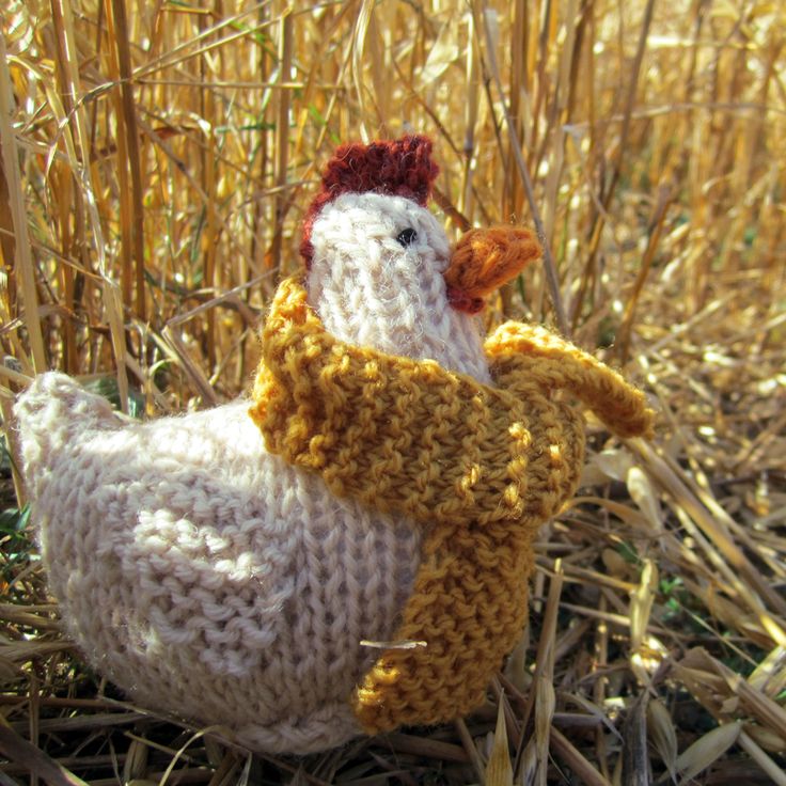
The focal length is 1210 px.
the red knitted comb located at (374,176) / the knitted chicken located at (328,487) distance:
0.068 m
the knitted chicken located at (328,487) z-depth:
0.244 m
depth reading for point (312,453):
0.241 m
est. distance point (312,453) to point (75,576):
0.056 m
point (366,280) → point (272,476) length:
0.044 m
